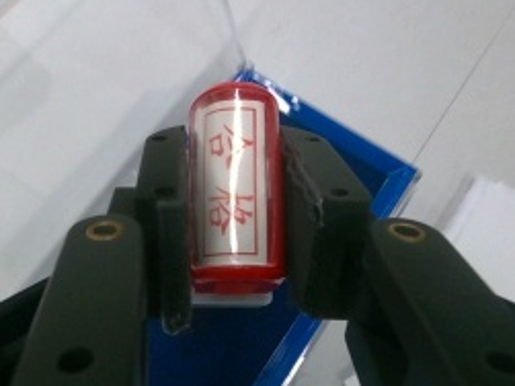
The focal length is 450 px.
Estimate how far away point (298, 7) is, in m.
0.219
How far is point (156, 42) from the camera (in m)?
0.214
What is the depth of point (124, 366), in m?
0.053
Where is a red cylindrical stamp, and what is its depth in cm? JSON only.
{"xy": [234, 155], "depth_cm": 9.9}
